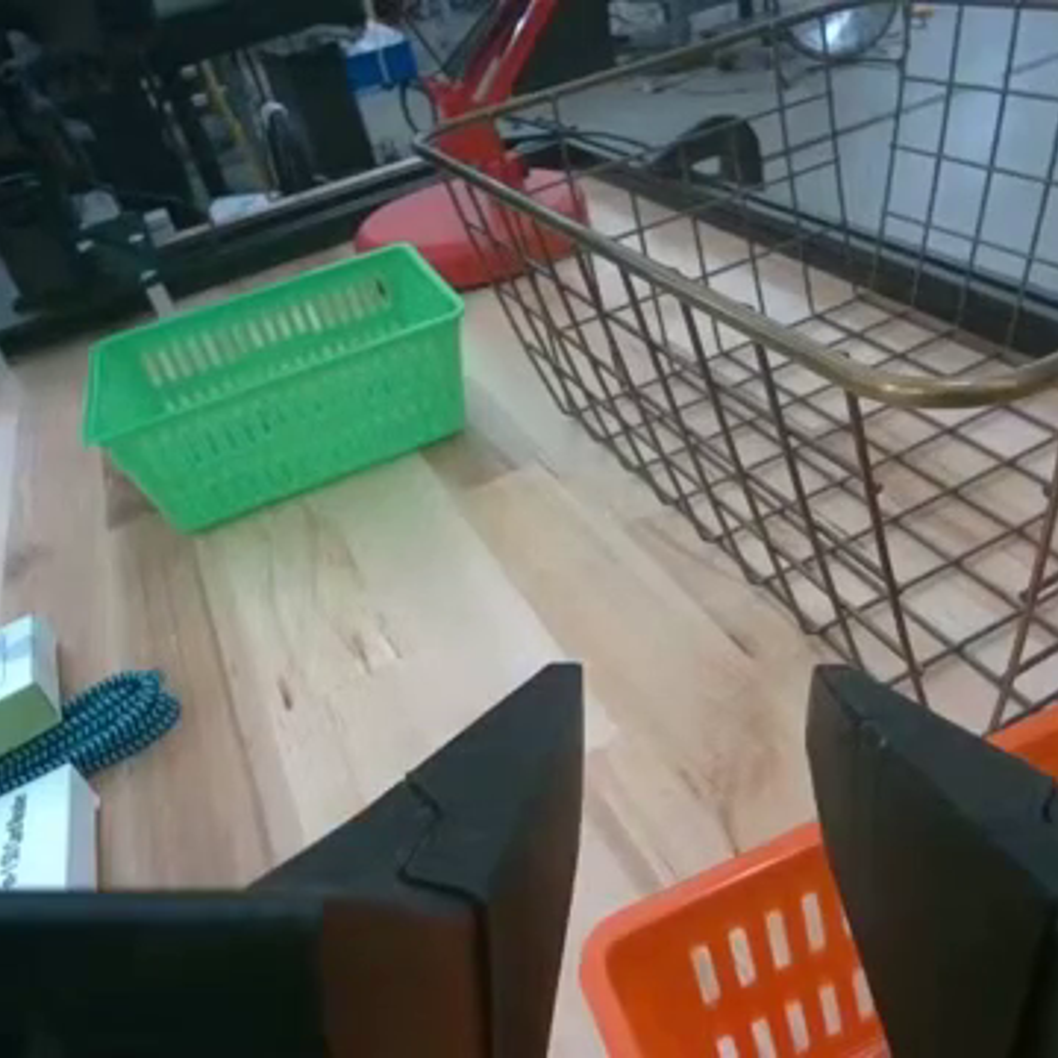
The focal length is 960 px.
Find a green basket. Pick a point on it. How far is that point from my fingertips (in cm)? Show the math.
Where the fingertips would meet: pixel (702, 699), depth: about 10.9 cm
Green basket: pixel (283, 386), depth: about 36.7 cm
Forward = object depth - fingertip depth = 36.7 - 10.9 = 25.8 cm
Right of the fingertips: about -13.6 cm
Down from the fingertips: about -7.6 cm
Total distance = sqrt(forward^2 + right^2 + down^2) = sqrt(25.8^2 + (-13.6)^2 + (-7.6)^2) = 30.1 cm
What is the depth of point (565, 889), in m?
0.091
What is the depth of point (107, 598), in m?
0.366
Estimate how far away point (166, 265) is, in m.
0.652
